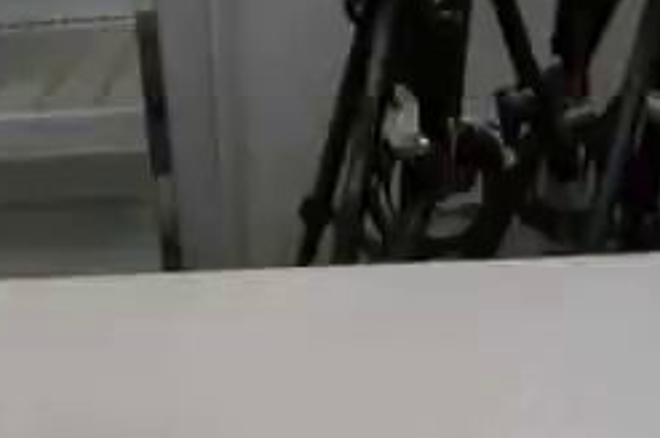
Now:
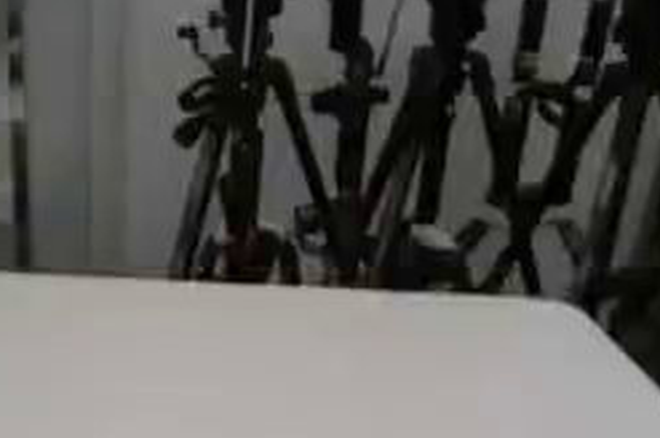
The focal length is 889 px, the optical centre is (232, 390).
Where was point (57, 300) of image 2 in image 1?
[318, 319]
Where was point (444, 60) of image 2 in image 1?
out of view
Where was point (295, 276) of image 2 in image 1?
[498, 190]
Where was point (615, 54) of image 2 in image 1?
out of view
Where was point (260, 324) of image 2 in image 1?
out of view
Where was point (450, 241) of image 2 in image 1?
out of view
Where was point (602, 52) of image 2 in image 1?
out of view
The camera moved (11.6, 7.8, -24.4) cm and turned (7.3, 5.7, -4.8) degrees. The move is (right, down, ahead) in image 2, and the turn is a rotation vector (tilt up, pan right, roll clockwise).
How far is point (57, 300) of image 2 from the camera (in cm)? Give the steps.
Same point in image 1: (318, 319)
Lens distortion: small
Corrected for the turn = (318, 319) rotated by (-7.3, -5.7, 4.8) degrees = (230, 436)
Shift in x = 230 - 57 = 173 px
Pixels from centre = 230 - 232 = -2 px
Depth = (focal length * move right - pixels from centre * move ahead) / shift = (889 * 11.6 - (-2) * (-24.4)) / 173 = (10312.4 - 48.8) / 173 = 10263.6 / 173 = 59.3 cm
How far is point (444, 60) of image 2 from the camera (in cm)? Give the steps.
Same point in image 1: out of view, so can't triangulate
Depth ≈ 114.2 cm
